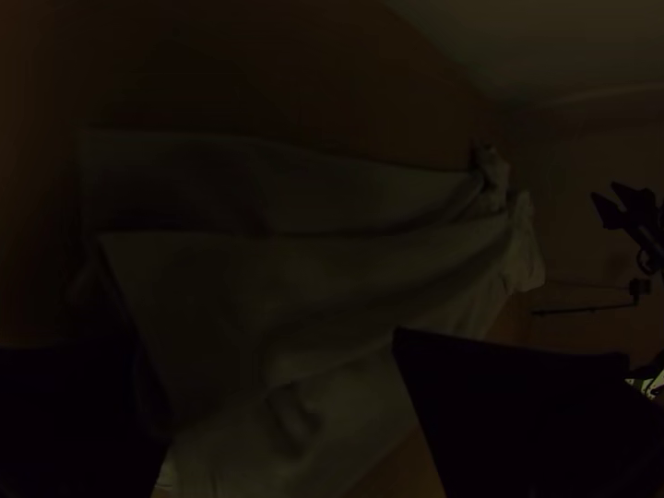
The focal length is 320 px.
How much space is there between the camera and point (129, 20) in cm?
8.9

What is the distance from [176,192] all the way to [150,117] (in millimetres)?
32

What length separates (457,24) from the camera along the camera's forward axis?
1.304ft

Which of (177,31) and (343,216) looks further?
(343,216)

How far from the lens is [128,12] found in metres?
0.088

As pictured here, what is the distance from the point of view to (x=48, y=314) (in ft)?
0.224

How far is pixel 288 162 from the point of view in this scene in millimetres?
149

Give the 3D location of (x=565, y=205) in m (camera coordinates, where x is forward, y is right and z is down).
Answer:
(0.972, 0.903, -0.168)

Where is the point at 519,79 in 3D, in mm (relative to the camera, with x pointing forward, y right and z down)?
(655, 514, -448)

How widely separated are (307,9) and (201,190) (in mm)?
163

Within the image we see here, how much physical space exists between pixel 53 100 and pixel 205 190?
72 millimetres

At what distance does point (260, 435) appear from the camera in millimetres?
120

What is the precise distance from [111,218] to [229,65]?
9.2 cm

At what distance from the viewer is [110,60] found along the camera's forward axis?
85mm

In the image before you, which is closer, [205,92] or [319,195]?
[205,92]

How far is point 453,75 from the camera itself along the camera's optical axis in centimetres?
42.6

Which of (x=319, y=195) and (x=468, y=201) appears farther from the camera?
(x=468, y=201)

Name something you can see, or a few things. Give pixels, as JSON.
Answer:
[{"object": "t-shirt", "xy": [321, 276]}]
